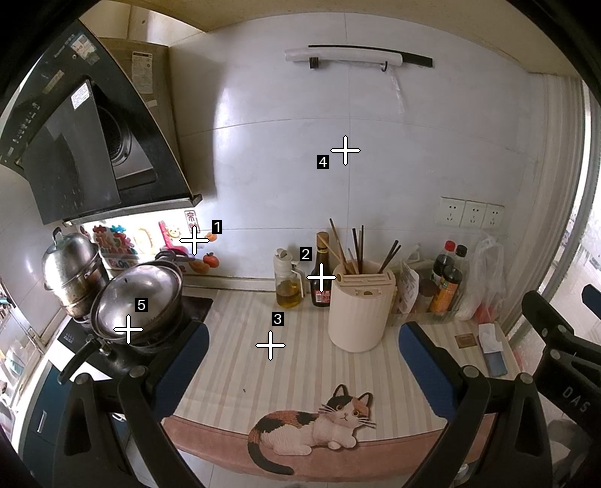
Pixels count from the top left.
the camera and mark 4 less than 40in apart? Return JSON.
{"answer": true}
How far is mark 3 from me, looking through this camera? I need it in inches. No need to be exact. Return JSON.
{"answer_in": 22}
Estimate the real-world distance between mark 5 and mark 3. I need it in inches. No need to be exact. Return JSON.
{"answer_in": 14}
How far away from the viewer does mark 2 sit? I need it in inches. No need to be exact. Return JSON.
{"answer_in": 24}
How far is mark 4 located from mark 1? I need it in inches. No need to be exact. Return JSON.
{"answer_in": 20}
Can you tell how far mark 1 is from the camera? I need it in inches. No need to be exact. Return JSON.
{"answer_in": 26}
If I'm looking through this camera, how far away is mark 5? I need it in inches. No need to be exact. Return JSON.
{"answer_in": 16}
